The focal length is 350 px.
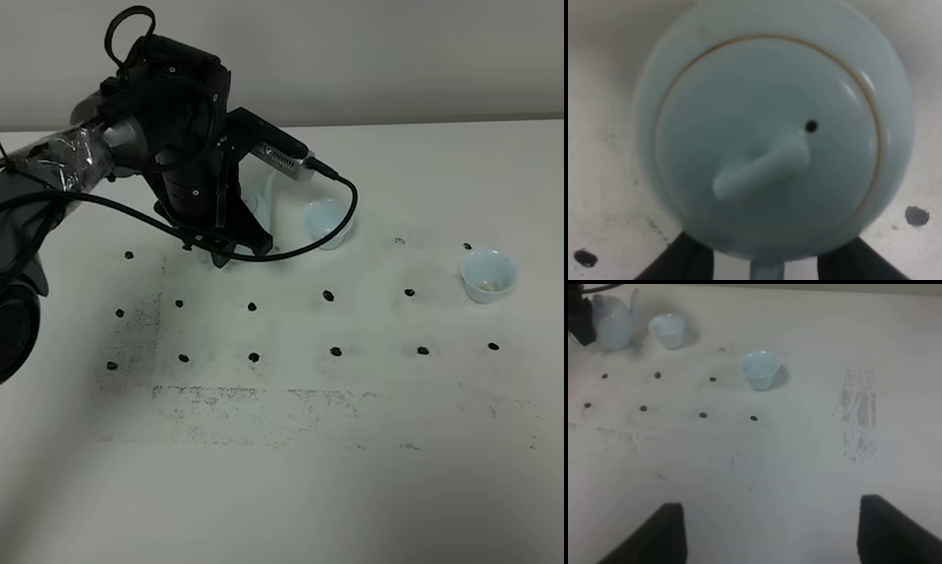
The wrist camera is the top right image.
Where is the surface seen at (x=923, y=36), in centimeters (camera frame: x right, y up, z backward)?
(6.2, 4.0, -13.4)

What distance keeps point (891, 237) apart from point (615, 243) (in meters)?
0.128

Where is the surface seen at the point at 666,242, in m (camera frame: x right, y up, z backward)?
(-0.043, -0.048, -0.169)

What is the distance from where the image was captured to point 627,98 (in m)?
0.150

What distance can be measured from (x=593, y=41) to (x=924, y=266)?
0.173 m

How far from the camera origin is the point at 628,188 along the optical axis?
162 millimetres

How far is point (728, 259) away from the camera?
0.556 ft

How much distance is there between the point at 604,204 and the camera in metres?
0.166

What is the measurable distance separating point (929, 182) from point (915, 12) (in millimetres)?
69

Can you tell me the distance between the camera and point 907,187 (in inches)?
5.96

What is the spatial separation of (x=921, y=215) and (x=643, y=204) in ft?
0.406

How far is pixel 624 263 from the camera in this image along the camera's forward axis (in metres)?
0.175

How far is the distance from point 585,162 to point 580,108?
2.5 centimetres

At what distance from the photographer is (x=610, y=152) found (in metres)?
0.158

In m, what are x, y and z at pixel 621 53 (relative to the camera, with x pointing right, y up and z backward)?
(-0.055, 0.036, -0.145)

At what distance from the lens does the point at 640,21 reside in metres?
0.141

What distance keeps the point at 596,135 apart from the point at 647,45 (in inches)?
1.81

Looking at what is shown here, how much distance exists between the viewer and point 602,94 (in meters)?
0.151
